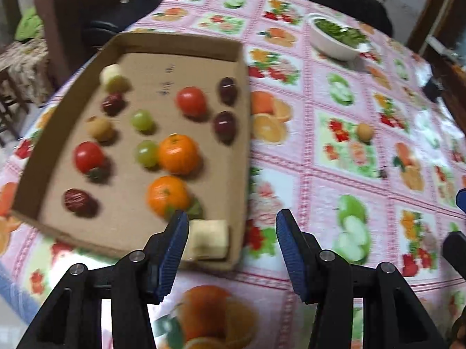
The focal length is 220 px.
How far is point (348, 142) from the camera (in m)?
0.256
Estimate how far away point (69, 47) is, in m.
0.883
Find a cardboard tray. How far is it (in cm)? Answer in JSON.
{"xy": [159, 63], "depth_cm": 28.5}
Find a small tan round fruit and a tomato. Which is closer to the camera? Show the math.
Small tan round fruit: at (99, 128), depth ≈ 18.5 cm
Tomato: at (190, 99), depth ≈ 21.5 cm
Compare the depths: 18.5 < 21.5
Closer: small tan round fruit
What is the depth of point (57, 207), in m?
0.154
